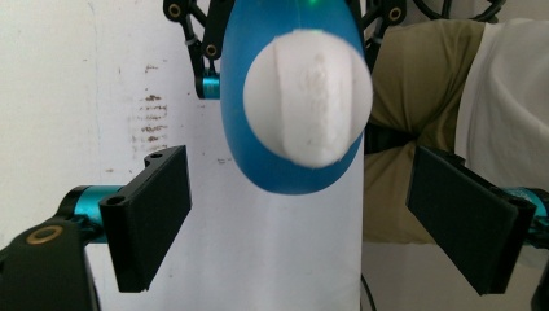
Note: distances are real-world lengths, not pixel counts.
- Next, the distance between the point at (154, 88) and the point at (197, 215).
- 149 mm
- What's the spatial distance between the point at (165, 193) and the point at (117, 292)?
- 306 mm
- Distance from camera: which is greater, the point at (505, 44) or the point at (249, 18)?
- The point at (505, 44)
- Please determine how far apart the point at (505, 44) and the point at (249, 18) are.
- 461 mm
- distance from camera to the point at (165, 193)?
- 87 mm
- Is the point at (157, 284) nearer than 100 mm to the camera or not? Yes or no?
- No
